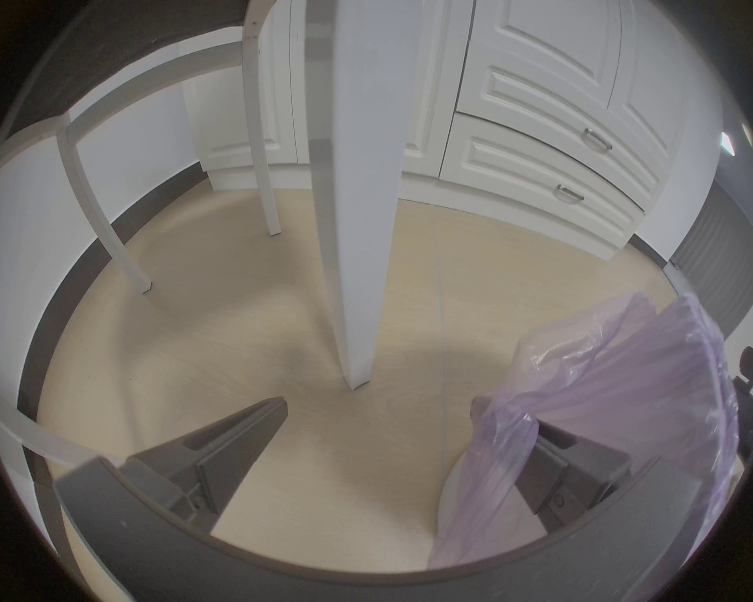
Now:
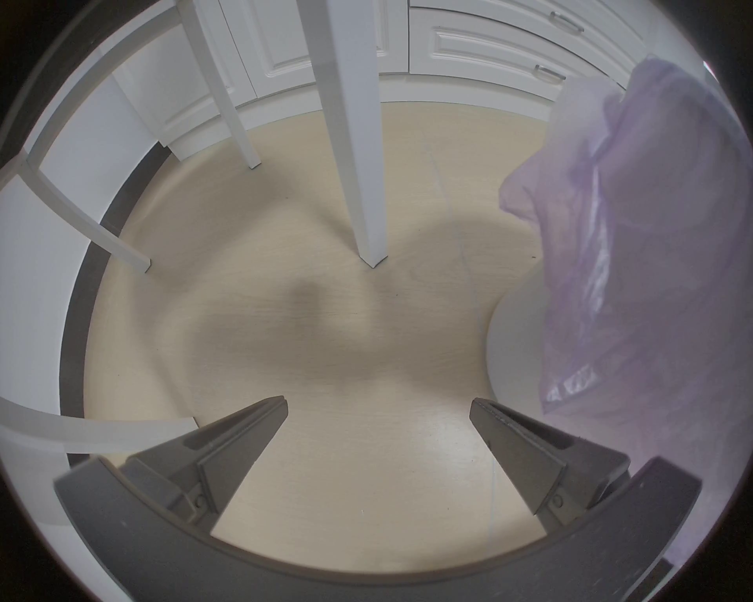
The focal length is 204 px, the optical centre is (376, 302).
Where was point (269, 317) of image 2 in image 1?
[242, 405]
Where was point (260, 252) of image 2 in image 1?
[251, 334]
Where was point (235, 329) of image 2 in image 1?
[207, 403]
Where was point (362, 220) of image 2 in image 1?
[347, 363]
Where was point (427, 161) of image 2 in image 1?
[433, 278]
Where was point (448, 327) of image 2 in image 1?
[410, 466]
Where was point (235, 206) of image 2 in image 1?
[243, 271]
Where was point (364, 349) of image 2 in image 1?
[323, 469]
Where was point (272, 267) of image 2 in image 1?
[257, 354]
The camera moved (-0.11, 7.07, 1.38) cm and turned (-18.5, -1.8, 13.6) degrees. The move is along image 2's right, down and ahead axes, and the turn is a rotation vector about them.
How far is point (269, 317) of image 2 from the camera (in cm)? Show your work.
Same point in image 1: (242, 405)
Lens distortion: too large to triangulate
Depth ≈ 23.0 cm
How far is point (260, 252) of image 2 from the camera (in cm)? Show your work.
Same point in image 1: (251, 334)
Lens distortion: too large to triangulate
Depth ≈ 26.4 cm
